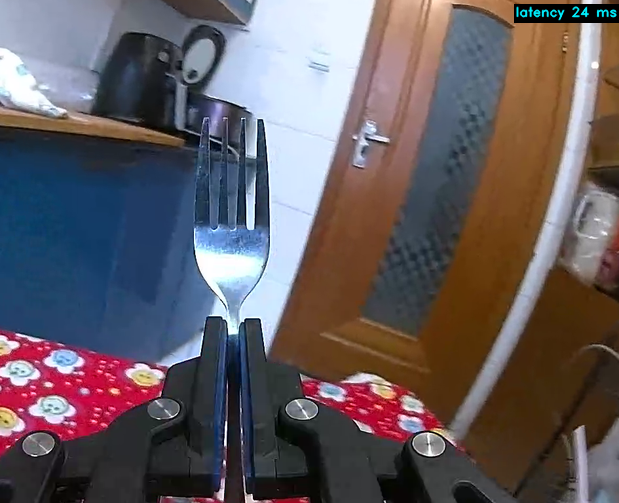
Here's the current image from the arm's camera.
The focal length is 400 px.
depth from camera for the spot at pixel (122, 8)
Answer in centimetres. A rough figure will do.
112 centimetres
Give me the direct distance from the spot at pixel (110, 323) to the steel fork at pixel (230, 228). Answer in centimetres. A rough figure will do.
98 centimetres
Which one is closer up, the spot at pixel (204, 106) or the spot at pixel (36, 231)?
the spot at pixel (36, 231)
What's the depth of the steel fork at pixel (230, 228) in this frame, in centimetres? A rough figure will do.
12 centimetres
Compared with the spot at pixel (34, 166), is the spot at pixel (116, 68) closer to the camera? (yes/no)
no
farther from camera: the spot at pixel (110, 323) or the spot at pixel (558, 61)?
the spot at pixel (558, 61)
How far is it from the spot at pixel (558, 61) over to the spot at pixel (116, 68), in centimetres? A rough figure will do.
163 centimetres
